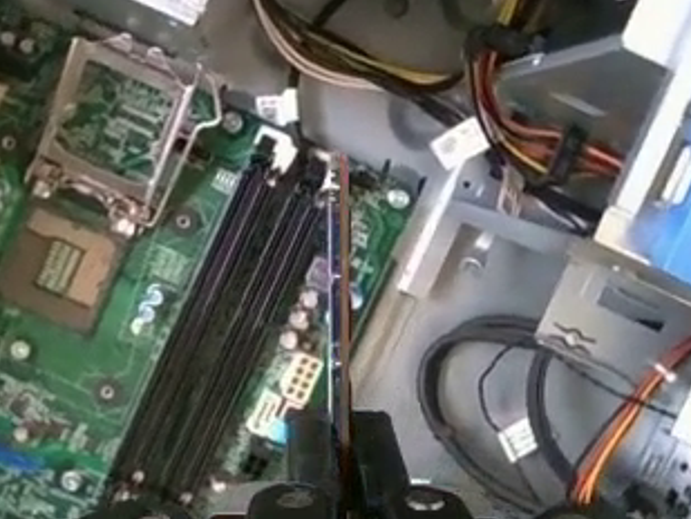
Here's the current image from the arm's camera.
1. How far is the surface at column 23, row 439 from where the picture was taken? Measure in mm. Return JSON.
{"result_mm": 342}
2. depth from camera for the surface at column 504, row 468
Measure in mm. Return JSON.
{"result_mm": 386}
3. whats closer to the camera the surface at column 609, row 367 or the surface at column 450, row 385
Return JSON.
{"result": "surface at column 609, row 367"}
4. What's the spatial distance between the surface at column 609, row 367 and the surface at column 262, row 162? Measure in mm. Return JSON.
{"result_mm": 146}
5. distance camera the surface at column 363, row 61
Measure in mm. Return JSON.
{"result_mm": 347}
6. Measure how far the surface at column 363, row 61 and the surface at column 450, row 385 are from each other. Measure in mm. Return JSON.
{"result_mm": 142}
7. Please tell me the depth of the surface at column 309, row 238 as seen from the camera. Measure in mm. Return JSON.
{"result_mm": 347}
